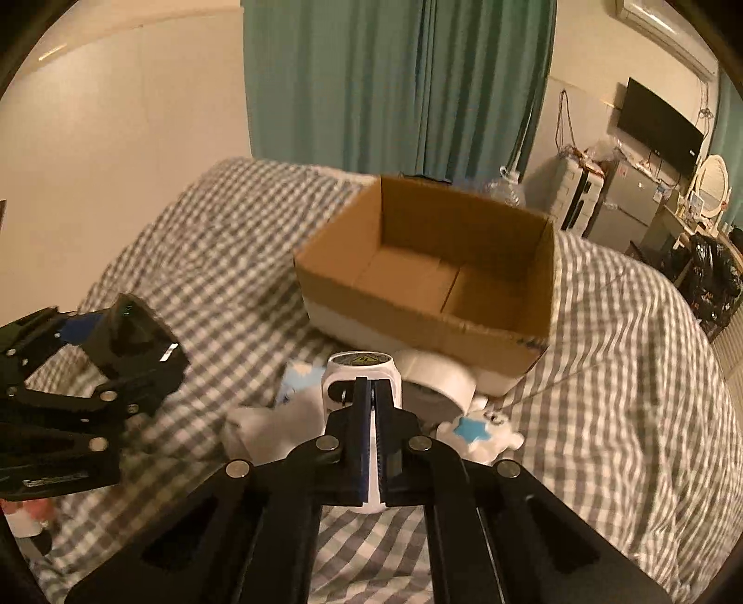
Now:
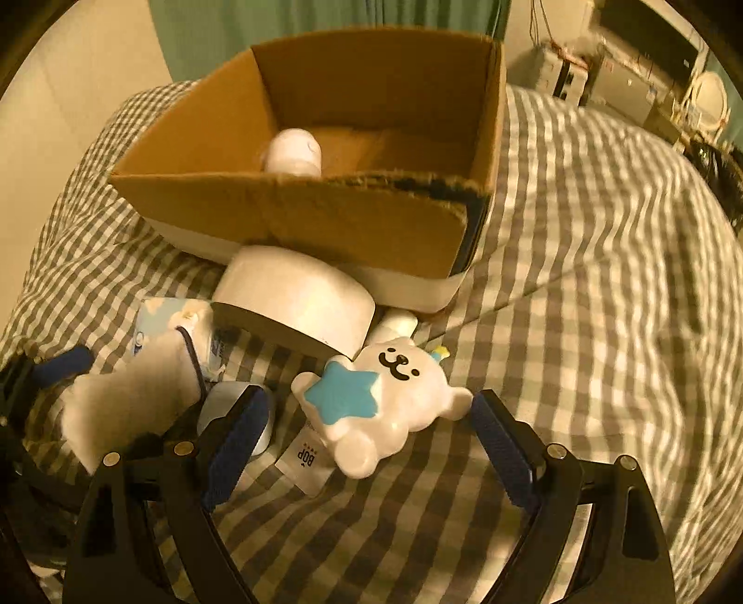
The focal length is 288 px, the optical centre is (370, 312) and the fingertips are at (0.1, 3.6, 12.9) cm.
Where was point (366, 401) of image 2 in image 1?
[483, 434]
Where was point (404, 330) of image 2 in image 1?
[481, 404]
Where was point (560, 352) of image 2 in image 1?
[566, 417]
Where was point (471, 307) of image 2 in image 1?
[516, 394]
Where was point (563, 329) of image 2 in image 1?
[568, 406]
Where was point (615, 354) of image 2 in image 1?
[597, 419]
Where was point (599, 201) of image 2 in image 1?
[596, 328]
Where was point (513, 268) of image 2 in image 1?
[541, 372]
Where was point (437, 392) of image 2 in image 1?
[510, 433]
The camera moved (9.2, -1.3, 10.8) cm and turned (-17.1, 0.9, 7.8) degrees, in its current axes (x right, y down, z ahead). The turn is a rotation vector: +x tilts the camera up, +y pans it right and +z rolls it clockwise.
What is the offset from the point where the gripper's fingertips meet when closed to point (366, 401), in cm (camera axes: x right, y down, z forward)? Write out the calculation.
Match in image 1: (483, 434)
Lens distortion: too large to triangulate
Estimated depth: about 10.1 cm
Right of the camera = (x - centre x) * depth / focal length = (366 - 370) * 10.1 / 288 = -0.1 cm
Down from the camera = (y - centre y) * depth / focal length = (401 - 312) * 10.1 / 288 = 3.1 cm
From the fingertips = (right, down, depth) - fingertips = (-0.1, 3.1, 10.1) - (0.1, 3.6, 12.9) = (-0.2, -0.5, -2.8) cm
Between the fingers? maybe
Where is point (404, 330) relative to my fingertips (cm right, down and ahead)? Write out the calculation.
Match in image 1: (481, 404)
Lens distortion: too large to triangulate
Estimated depth: about 16.2 cm
Right of the camera = (x - centre x) * depth / focal length = (404 - 370) * 16.2 / 288 = 1.9 cm
Down from the camera = (y - centre y) * depth / focal length = (330 - 312) * 16.2 / 288 = 1.0 cm
From the fingertips = (right, down, depth) - fingertips = (1.9, 1.0, 16.2) - (0.1, 3.6, 12.9) = (1.8, -2.6, 3.3) cm
Between the fingers? no
